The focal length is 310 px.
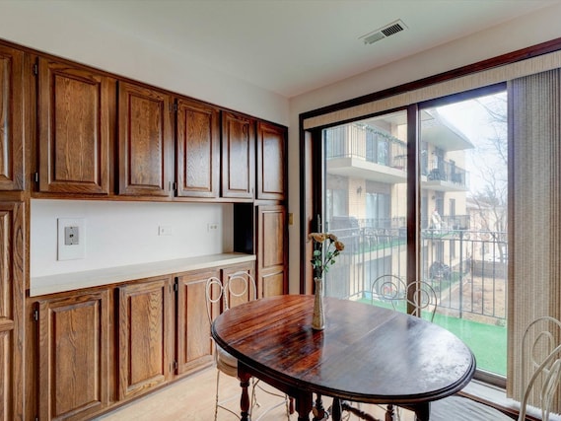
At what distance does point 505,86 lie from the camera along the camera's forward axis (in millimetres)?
2097

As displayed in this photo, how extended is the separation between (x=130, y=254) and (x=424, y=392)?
7.73ft

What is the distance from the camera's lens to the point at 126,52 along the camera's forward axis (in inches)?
89.5

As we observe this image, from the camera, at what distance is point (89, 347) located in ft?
6.76

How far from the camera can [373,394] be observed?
105 cm

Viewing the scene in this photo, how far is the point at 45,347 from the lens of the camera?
1.89 m

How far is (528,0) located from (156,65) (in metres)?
2.54

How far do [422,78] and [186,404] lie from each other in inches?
121

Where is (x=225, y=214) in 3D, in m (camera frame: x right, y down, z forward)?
(-0.59, 0.04, 3.34)

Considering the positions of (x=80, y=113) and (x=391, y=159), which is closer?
(x=80, y=113)

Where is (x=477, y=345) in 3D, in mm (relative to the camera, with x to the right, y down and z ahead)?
(1566, 1071, 2407)

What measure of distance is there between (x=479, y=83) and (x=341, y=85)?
1234mm

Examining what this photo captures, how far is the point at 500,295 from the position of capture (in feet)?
7.31

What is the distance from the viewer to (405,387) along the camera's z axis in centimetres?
108

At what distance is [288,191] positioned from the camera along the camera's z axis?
3.49 m

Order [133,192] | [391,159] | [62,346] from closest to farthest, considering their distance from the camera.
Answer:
[62,346], [133,192], [391,159]

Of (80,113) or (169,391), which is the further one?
(169,391)

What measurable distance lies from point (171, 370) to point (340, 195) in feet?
7.32

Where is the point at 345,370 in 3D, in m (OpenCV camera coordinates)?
(0.26, 0.63, 1.20)

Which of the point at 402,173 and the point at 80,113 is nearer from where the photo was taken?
the point at 80,113

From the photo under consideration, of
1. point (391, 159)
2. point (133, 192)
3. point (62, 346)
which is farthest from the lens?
point (391, 159)

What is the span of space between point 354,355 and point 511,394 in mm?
1507

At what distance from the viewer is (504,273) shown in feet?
7.17
